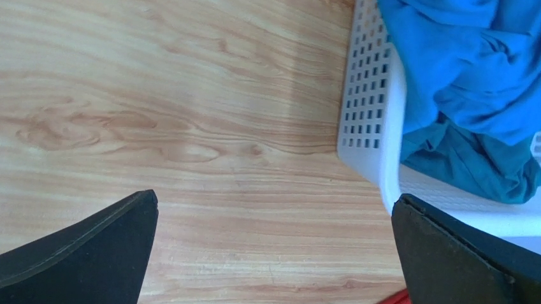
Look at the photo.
(1) Lateral offset, tool tip to the darker teal garment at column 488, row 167? (in centimetres)
Solution: Right 16.9cm.
(2) i need the depth for the darker teal garment
(in centimetres)
Solution: 32.4cm.
